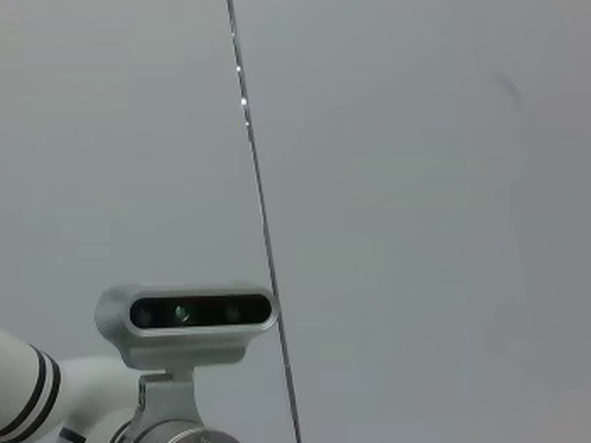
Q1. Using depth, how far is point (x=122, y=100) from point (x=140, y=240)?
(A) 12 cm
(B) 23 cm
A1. (A)

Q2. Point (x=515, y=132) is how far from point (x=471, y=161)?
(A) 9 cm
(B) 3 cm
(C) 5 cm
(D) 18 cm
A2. (C)

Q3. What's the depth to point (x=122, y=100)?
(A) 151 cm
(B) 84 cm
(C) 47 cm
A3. (B)

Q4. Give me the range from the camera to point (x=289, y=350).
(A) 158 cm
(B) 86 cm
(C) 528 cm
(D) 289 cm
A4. (B)

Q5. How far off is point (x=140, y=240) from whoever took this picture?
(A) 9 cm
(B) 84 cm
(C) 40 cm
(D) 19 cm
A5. (B)

